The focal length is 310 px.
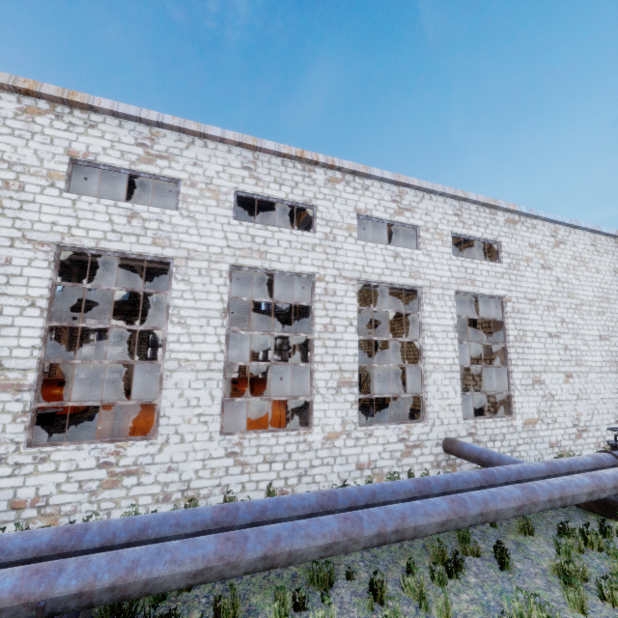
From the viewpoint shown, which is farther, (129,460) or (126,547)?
(129,460)

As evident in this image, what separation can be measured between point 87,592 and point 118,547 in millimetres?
1037

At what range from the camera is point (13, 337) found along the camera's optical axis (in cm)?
760

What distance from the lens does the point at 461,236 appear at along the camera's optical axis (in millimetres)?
13398

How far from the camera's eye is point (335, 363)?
10422mm

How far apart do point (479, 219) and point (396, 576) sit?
1344 centimetres

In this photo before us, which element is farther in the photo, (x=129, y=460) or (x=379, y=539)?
(x=129, y=460)

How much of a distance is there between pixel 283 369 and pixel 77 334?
36416 millimetres

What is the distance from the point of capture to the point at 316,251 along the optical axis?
10789mm

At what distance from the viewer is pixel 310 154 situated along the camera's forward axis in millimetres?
10992

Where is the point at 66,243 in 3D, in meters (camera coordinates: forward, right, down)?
(8.27, -6.50, -1.74)

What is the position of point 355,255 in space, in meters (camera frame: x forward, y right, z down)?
(11.31, 1.71, -1.96)

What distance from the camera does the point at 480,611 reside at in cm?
506

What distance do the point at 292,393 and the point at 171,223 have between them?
21793 millimetres

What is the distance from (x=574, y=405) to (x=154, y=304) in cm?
2771

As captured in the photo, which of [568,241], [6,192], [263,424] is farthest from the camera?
[568,241]

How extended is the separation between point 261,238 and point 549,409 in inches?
563

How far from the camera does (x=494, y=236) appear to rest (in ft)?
45.9

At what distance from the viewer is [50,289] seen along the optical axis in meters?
8.12

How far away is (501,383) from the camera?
1399cm

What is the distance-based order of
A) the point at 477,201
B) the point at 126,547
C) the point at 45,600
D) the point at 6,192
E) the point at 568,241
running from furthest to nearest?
the point at 568,241 → the point at 477,201 → the point at 6,192 → the point at 126,547 → the point at 45,600

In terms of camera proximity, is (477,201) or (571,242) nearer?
(477,201)

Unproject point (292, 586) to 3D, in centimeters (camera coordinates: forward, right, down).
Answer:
(555, -30, 499)
